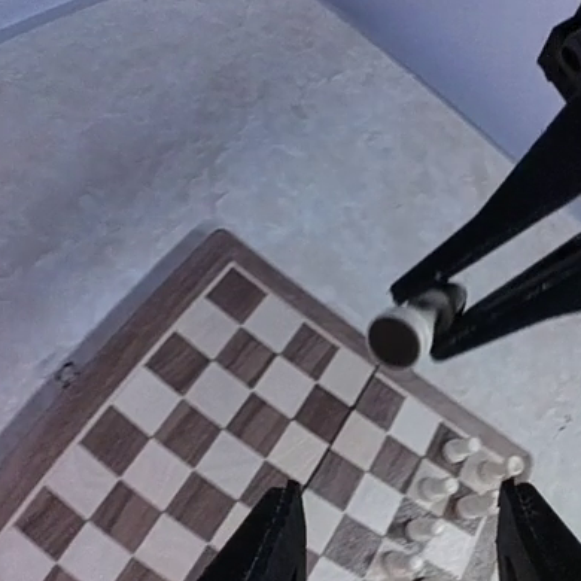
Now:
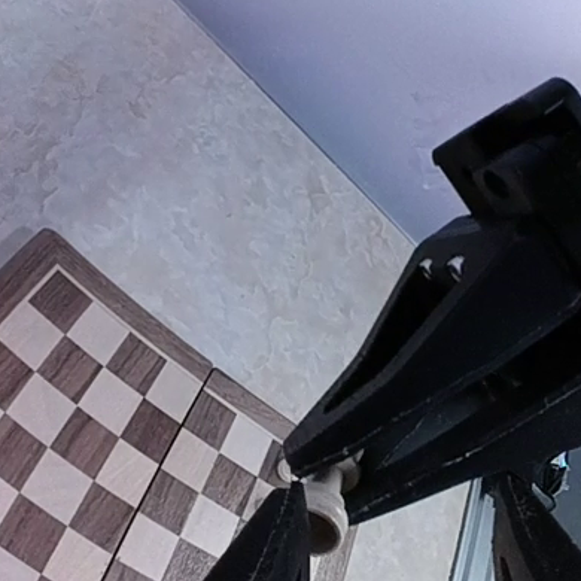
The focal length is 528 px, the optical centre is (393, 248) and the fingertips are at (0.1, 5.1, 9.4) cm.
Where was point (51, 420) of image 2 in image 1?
[227, 404]
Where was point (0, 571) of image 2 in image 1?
[169, 540]
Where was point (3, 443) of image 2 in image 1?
[180, 425]
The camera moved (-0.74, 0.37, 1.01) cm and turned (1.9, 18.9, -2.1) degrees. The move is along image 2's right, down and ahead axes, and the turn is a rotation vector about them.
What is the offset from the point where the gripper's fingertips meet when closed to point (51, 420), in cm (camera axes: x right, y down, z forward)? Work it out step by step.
Same point in image 1: (227, 404)
Lens distortion: too large to triangulate
Depth: about 22.9 cm
Right of the camera: about -18.2 cm
Down from the camera: about 9.2 cm
Offset = (right, down, depth) - fingertips = (-18.2, 9.2, 22.9) - (0.1, 5.1, 9.4) = (-18.3, 4.1, 13.5) cm
Is that point where the fingertips would close? no
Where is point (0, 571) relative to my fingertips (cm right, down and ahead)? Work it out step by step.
Same point in image 1: (169, 540)
Lens distortion: too large to triangulate
Depth: about 16.6 cm
Right of the camera: about -18.6 cm
Down from the camera: about 15.3 cm
Offset = (right, down, depth) - fingertips = (-18.6, 15.3, 16.6) - (0.1, 5.1, 9.4) = (-18.7, 10.2, 7.2) cm
Is that point where the fingertips would close? no
